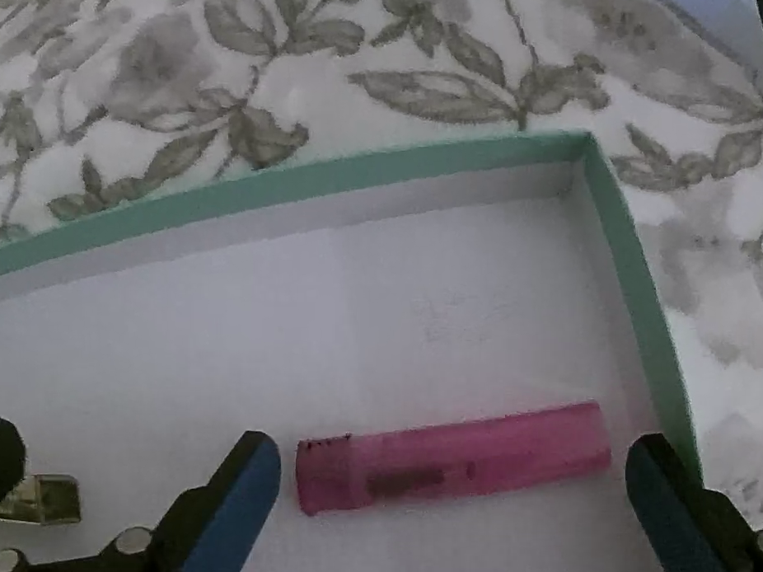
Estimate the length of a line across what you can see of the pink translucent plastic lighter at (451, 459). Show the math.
True size ≈ 1.9 cm
Edge pixels: (447, 424), (457, 496)
Apparent size = √((457 − 447)² + (496 − 424)²) = 73 px
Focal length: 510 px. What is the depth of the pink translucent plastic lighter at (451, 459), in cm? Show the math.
Depth = focal length × true size ÷ apparent size = 510 × 1.9 ÷ 73 = 13.3 cm
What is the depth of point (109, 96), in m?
0.18
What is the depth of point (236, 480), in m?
0.09
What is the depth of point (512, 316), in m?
0.14
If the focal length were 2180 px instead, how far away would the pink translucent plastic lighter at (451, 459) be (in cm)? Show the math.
Depth = focal length × true size ÷ apparent size = 2180 × 1.9 ÷ 73 = 56.7 cm
